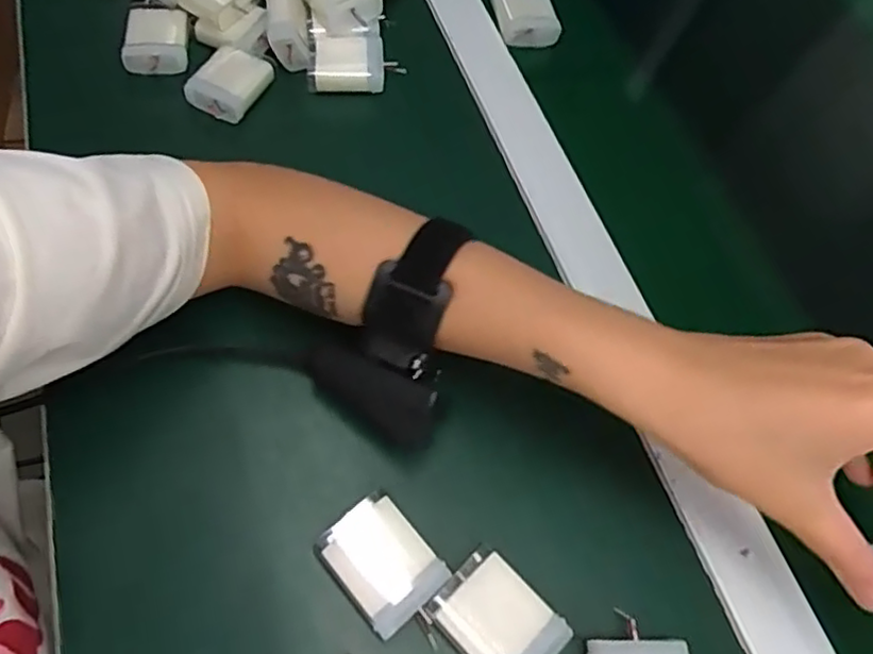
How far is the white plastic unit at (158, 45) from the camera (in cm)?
47.5
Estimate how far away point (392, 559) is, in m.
0.304
